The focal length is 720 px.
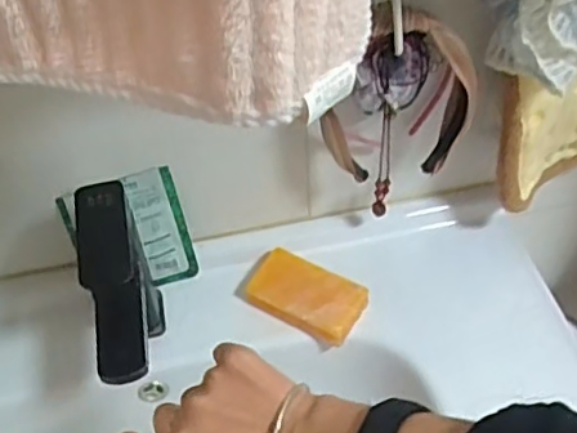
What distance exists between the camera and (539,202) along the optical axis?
95.2 cm

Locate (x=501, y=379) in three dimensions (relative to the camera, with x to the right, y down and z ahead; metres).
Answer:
(0.192, 0.147, 0.662)

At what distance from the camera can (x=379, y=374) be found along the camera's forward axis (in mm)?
682

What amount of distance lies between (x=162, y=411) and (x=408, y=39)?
13.92 inches

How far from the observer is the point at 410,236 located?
2.508 ft

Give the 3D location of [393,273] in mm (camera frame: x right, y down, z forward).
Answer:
(107, 59, 744)

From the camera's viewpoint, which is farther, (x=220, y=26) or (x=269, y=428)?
(x=269, y=428)

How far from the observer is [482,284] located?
2.391 ft

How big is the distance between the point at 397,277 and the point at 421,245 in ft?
0.152

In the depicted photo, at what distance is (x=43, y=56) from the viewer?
0.933 feet

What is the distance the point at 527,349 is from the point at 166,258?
35.4cm

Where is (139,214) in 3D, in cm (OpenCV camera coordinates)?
(-14.3, -0.2, 68.8)

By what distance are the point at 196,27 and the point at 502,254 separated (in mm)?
562

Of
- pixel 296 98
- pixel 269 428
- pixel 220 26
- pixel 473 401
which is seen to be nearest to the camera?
pixel 220 26

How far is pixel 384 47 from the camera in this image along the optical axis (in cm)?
58.3

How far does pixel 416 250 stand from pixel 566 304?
334 mm

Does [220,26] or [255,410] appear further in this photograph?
[255,410]

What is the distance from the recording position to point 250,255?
745 millimetres

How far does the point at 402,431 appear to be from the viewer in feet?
1.295

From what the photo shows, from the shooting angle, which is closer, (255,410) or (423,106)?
(255,410)

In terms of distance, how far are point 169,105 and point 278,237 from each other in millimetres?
484

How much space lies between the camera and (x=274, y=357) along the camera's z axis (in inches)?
27.92

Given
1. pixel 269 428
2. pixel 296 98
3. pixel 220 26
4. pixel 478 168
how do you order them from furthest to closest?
pixel 478 168
pixel 269 428
pixel 296 98
pixel 220 26
